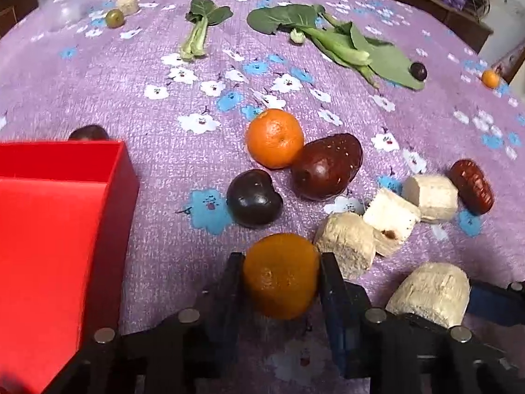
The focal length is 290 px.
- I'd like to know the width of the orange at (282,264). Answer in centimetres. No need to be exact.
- 3 cm.
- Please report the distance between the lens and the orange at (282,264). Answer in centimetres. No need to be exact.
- 10 cm.
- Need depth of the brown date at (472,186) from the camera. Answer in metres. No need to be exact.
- 0.17 m.
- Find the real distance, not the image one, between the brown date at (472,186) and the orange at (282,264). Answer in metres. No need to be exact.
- 0.16 m.
